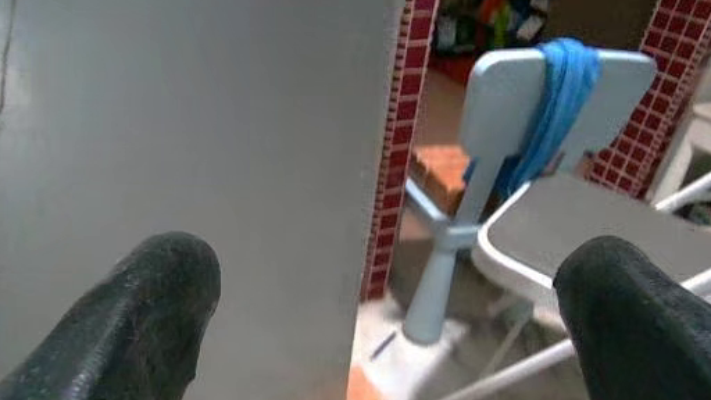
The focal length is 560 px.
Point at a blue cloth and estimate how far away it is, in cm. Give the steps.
Position in the image: (560, 100)
Edges: (531, 180), (574, 39)
Apparent size = √((574 − 531)² + (180 − 39)²) = 147 px
Real size ≈ 23.3 cm
Distance = focal length × real size ÷ apparent size = 560 × 23.3 ÷ 147 = 88.8 cm
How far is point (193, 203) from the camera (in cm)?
44.8
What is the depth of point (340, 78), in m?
0.466
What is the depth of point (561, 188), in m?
0.958
